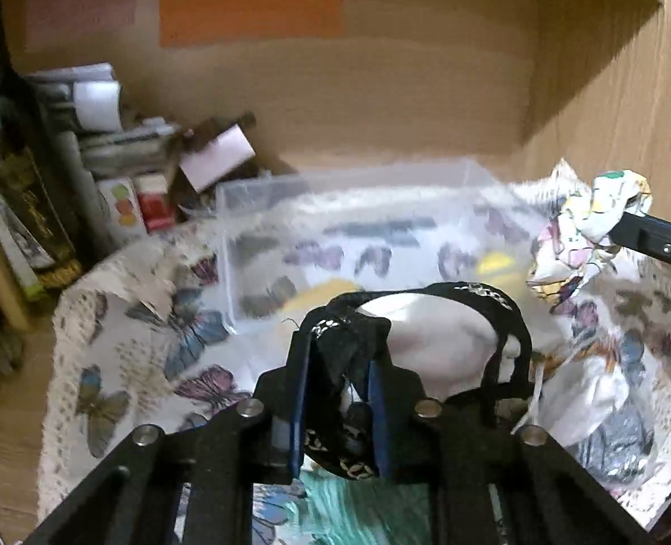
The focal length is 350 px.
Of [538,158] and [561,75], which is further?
[538,158]

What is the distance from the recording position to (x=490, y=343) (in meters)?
0.14

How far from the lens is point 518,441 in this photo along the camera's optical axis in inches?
2.58

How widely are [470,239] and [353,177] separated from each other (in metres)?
0.15

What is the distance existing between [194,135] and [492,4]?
42.6 cm

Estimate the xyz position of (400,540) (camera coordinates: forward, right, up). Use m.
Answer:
(0.126, 0.030, -0.128)

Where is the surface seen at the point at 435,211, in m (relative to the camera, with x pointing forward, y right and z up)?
(0.391, 0.117, 0.071)

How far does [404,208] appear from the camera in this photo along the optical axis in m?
0.39

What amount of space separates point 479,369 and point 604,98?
0.43 meters

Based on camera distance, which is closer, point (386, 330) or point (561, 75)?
point (386, 330)

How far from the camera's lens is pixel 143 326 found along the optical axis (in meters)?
0.24

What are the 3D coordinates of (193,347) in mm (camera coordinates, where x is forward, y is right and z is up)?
(233, -103, -55)

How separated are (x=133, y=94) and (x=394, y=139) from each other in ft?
1.10

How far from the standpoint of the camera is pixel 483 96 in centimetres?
42.4

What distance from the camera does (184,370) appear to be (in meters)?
0.22

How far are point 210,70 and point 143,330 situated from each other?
278 mm

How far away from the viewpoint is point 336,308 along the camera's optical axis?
0.436 ft

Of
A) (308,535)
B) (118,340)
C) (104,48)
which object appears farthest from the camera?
(104,48)

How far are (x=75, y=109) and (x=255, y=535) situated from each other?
0.32 metres

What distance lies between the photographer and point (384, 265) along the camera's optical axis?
1.038ft

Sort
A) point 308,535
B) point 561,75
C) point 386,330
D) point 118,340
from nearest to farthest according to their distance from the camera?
1. point 386,330
2. point 308,535
3. point 118,340
4. point 561,75

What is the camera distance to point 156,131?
0.837 feet
